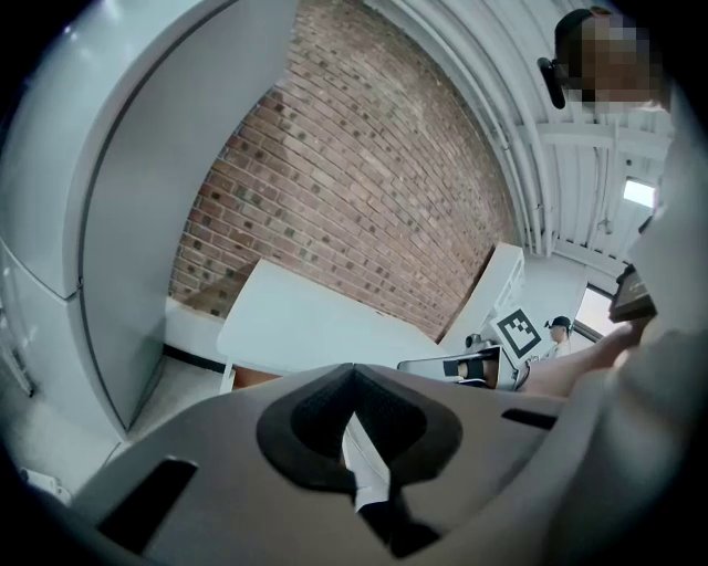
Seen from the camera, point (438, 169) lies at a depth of 0.92 m.
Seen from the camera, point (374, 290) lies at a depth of 1.07 m.
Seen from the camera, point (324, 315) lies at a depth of 0.58 m.
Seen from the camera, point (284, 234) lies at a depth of 0.75 m.
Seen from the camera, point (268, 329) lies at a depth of 0.34 m.
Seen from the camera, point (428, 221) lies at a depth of 1.04 m.
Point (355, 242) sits 0.90 m from the camera.
